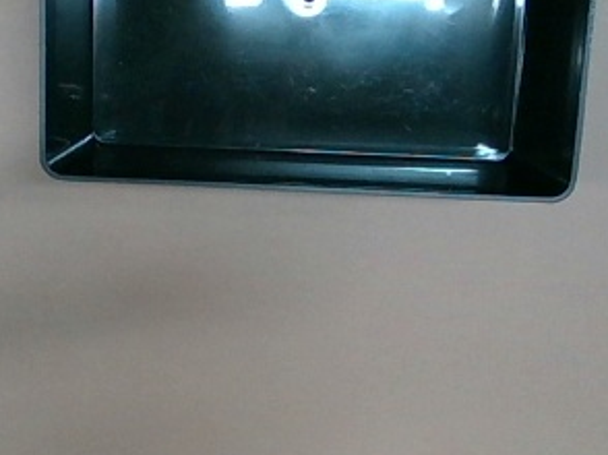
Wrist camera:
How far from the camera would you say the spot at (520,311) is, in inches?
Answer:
24.0 in
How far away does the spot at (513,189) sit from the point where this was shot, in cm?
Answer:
50.8 cm
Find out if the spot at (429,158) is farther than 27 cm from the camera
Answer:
Yes
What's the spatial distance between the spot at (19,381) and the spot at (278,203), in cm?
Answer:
24.4 cm
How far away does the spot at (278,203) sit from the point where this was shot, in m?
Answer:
0.585 m
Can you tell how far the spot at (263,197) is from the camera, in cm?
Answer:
58.4 cm
